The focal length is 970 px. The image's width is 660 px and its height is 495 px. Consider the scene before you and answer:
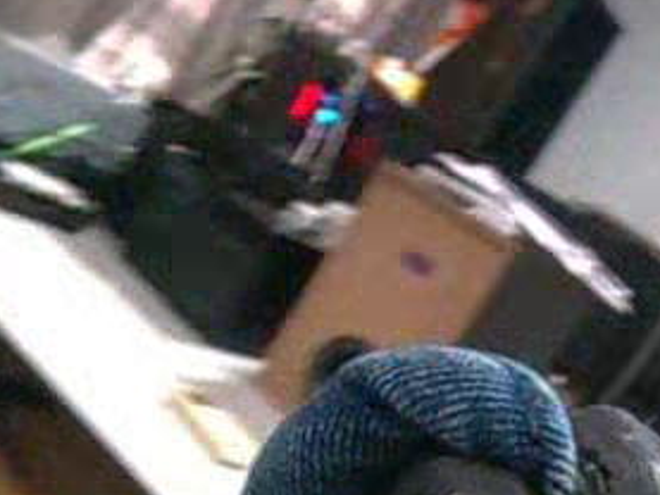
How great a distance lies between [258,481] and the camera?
0.313 feet

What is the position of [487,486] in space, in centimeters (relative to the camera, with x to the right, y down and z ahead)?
(1.2, 1.9, 7.4)

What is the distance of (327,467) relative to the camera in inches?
3.45

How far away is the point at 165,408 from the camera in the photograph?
989 mm

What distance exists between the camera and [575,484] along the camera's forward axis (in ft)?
0.257

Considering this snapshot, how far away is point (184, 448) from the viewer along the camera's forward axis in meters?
0.932

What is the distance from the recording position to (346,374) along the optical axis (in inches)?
3.67

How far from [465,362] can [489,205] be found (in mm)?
1048

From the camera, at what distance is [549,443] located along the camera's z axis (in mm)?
79

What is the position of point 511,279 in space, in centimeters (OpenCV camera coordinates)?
(20.2, 3.6, 106.5)

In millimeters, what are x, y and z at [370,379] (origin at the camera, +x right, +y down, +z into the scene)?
(4, 12, 90)

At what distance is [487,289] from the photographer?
1052mm

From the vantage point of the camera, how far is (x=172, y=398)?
1.004m
